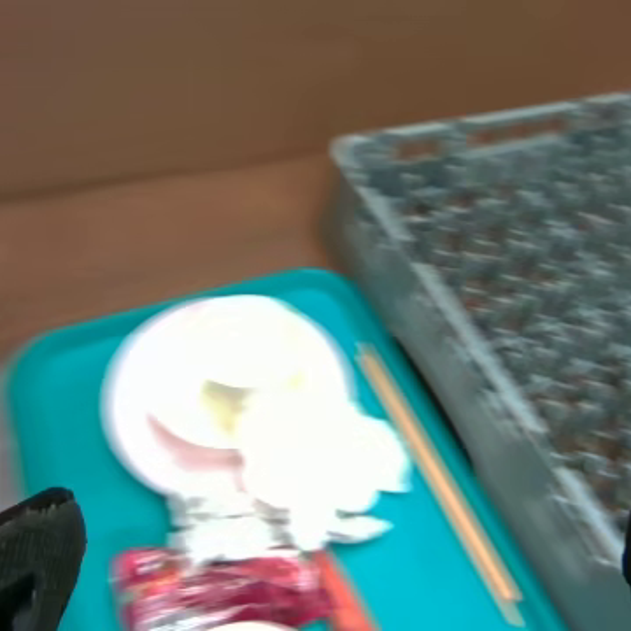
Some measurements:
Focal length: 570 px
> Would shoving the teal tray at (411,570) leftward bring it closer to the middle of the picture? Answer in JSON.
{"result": "yes"}
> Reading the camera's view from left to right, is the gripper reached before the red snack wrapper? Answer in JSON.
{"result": "no"}
